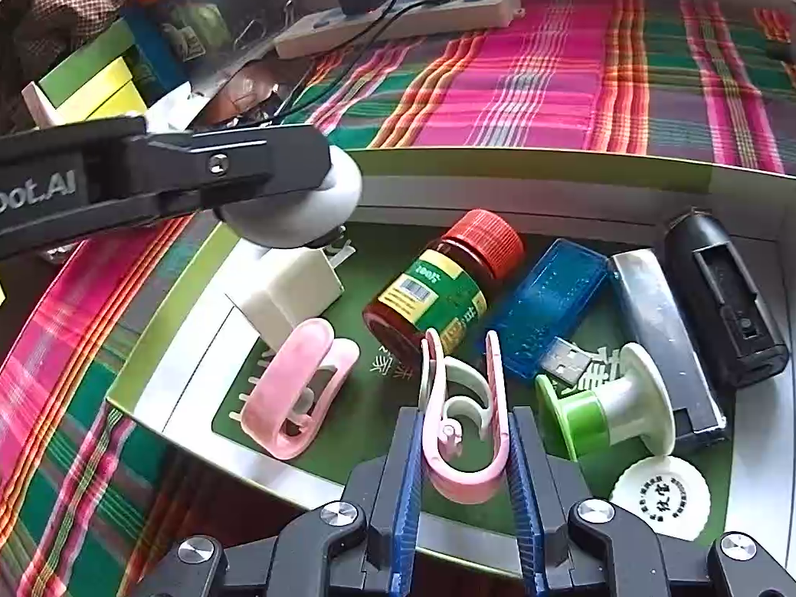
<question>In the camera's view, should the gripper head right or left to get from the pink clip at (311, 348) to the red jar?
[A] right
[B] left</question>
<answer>[A]</answer>
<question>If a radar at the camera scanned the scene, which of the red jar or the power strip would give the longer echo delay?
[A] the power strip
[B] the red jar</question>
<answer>[A]</answer>
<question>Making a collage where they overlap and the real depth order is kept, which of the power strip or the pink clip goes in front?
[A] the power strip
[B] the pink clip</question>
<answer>[B]</answer>
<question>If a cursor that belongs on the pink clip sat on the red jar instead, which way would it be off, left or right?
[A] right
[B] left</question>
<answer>[A]</answer>
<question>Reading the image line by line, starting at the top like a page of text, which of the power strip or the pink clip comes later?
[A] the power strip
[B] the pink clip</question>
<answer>[B]</answer>
